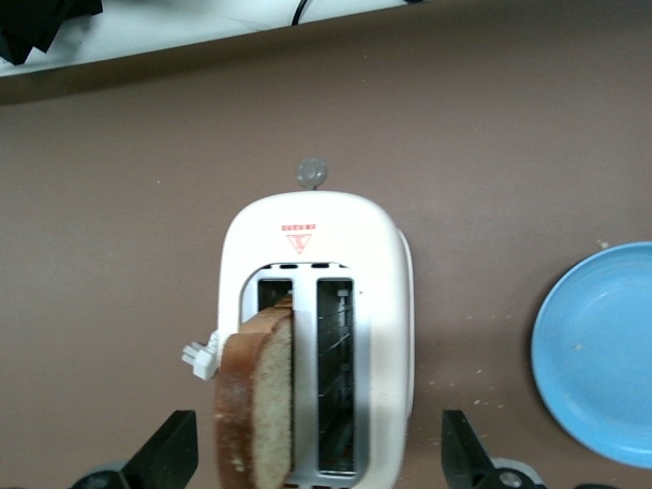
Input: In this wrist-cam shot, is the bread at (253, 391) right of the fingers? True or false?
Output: false
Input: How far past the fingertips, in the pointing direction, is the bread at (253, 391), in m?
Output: 0.042 m
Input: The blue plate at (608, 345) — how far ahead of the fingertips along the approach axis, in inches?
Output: 8.7 in
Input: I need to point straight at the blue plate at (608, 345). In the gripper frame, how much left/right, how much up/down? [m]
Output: right by 0.255 m and down by 0.035 m
